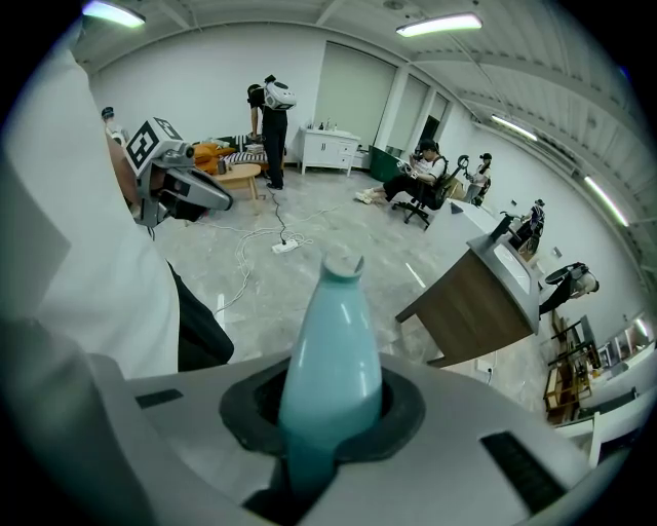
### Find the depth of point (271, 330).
Close to 0.90 meters.

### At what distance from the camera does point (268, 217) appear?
1.59 meters, roughly.

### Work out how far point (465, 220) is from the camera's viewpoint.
Somewhere near 1.36 meters.

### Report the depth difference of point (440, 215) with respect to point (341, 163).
Approximately -0.97 meters.

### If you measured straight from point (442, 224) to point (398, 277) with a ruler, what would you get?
About 1.07 meters apart.

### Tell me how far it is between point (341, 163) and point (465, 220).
~2.31 meters

